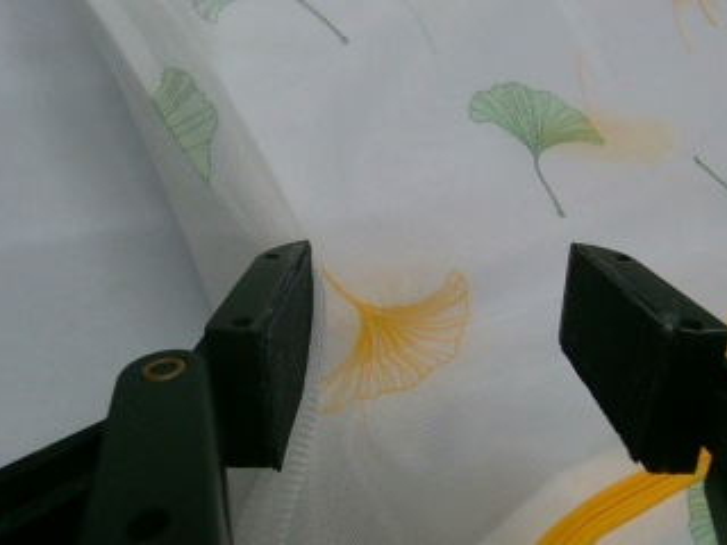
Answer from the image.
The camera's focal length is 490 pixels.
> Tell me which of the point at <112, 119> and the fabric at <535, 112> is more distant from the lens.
fabric at <535, 112>
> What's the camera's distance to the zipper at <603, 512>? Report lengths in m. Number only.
0.154
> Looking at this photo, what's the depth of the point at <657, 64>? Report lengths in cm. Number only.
22.1
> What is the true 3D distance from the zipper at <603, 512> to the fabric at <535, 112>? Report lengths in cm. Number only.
14.9
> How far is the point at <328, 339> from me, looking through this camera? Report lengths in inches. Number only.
5.7
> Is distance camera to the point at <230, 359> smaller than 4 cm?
no
